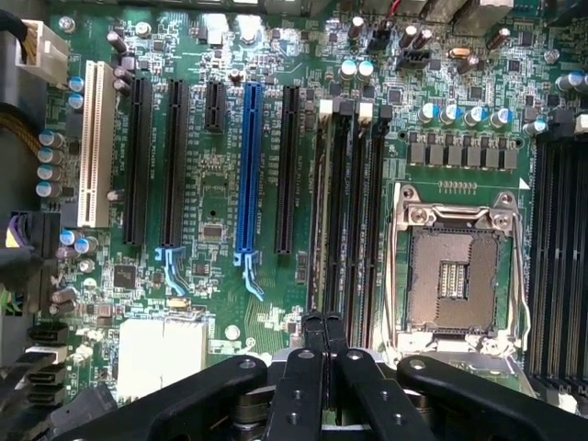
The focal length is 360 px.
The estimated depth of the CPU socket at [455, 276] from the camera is 8 inches.
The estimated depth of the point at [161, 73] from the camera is 8 inches.
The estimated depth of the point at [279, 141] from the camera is 8 inches.
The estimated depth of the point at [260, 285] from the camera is 8 inches.
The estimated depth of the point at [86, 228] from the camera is 8 inches.
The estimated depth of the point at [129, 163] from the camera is 8 inches.
